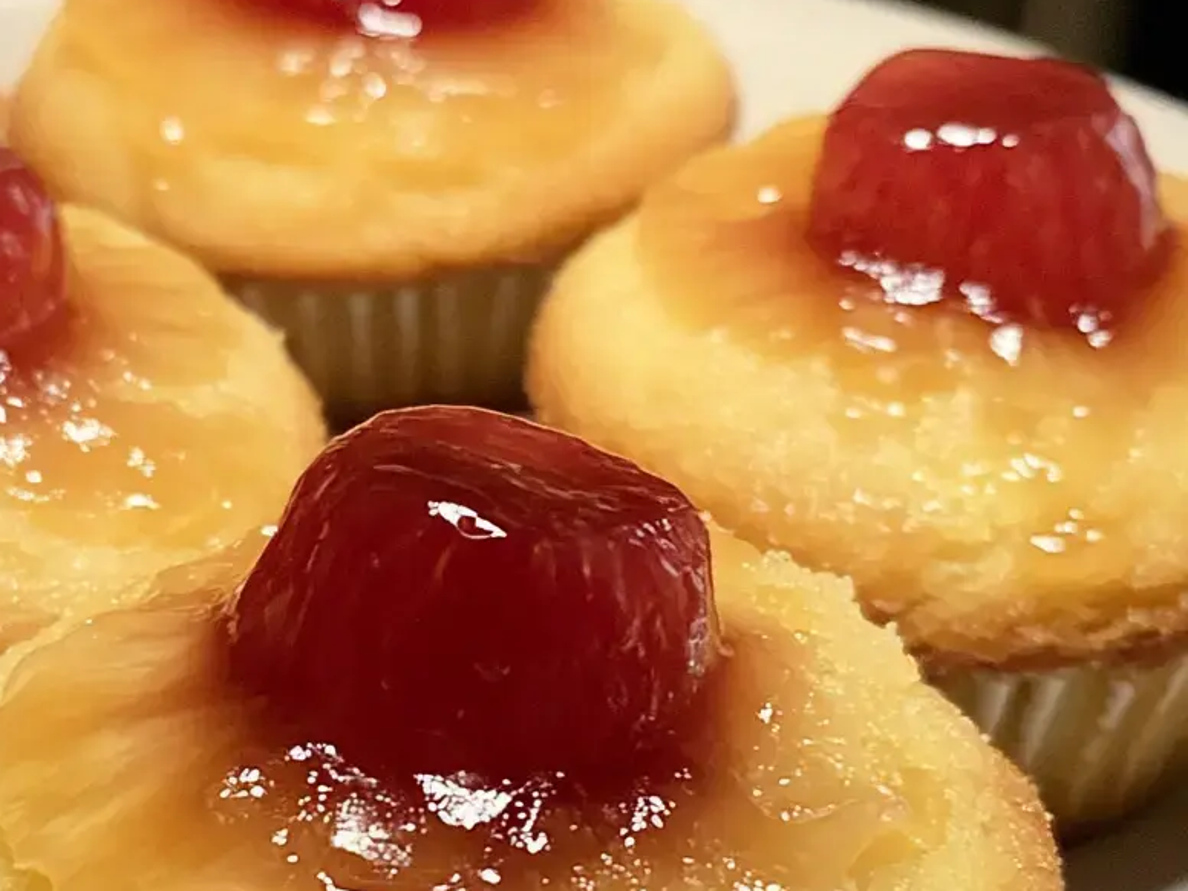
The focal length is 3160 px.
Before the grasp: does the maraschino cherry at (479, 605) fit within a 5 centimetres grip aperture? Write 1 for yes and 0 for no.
1

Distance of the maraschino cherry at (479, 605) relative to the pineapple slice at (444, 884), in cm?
1.8 centimetres

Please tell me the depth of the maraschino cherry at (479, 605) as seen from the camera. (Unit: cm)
19.2 centimetres

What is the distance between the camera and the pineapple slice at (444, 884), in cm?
18.6 centimetres

